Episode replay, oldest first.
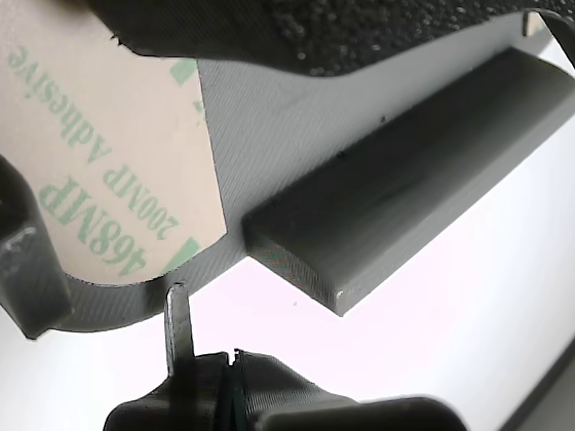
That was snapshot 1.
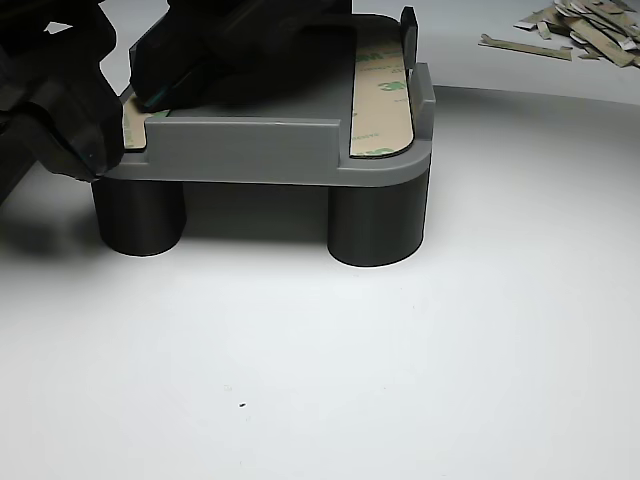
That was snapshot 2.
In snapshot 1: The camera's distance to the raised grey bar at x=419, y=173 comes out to 12 cm.
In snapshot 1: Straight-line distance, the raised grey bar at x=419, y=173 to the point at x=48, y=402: 11 cm.
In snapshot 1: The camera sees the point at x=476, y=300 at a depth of 36 cm.
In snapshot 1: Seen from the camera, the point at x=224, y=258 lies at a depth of 12 cm.
